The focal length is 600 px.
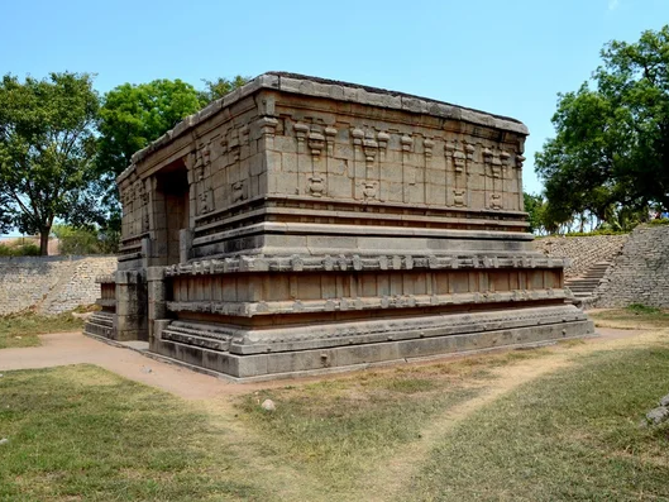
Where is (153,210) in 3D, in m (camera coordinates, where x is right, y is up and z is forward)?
(-5.17, 1.16, 17.21)

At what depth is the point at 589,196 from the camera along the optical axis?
40357mm

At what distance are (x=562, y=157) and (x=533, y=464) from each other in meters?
37.7

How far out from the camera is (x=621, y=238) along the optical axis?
30.4 meters

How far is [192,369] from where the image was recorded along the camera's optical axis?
34.7ft

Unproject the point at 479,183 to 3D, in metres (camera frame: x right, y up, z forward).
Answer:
(3.45, 1.59, 14.25)

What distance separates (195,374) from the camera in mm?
10143

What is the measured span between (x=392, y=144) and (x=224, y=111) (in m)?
3.53

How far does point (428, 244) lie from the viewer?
511 inches

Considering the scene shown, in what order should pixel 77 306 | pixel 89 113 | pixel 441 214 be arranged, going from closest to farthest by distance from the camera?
pixel 441 214 → pixel 77 306 → pixel 89 113

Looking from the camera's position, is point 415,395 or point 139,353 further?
point 139,353

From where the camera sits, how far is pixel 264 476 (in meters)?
5.06

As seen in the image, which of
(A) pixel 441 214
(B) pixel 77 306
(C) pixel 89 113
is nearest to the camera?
(A) pixel 441 214

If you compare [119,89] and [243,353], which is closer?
[243,353]

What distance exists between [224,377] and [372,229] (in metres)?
4.37

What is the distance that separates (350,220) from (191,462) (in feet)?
23.6

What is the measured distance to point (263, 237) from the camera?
35.6 feet

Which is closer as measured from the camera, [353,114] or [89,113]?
[353,114]

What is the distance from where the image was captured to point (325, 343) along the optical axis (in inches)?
398

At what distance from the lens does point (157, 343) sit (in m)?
12.6

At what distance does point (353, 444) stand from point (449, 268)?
6.87m

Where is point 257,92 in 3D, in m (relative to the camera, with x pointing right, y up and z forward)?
(-1.42, 2.91, 11.06)

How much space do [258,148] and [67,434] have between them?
640 centimetres
